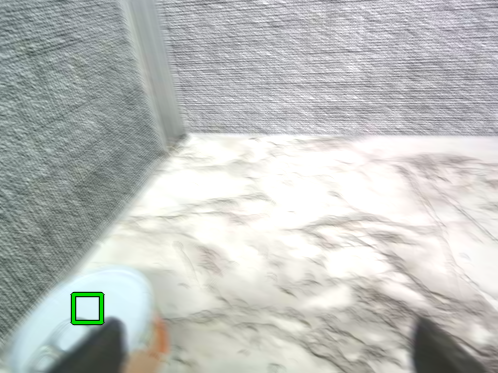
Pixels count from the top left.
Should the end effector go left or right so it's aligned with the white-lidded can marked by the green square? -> left
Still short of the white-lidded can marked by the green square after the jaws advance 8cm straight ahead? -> no
